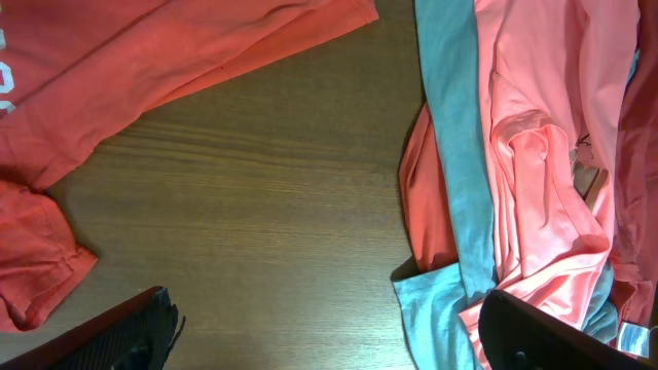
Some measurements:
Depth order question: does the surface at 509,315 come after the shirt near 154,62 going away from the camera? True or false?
false
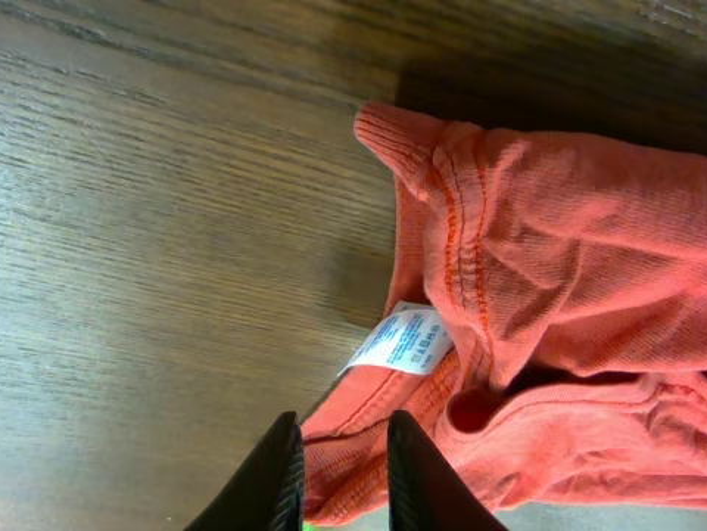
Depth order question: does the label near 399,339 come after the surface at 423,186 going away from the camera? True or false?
true
